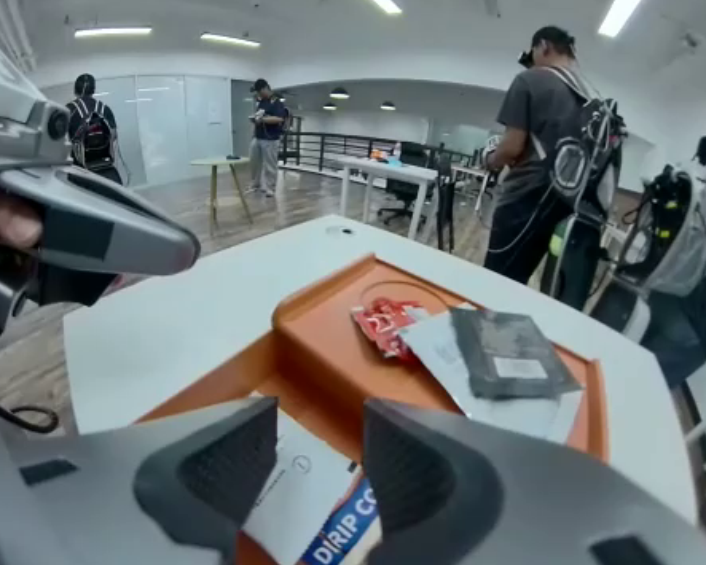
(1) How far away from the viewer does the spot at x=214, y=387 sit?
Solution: 141 mm.
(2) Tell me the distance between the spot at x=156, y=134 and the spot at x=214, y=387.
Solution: 5709 mm.
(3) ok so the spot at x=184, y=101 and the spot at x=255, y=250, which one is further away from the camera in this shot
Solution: The spot at x=184, y=101.
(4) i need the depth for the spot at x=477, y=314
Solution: 194 mm.
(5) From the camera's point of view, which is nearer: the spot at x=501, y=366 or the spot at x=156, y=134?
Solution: The spot at x=501, y=366.
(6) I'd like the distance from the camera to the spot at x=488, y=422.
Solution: 116 mm.
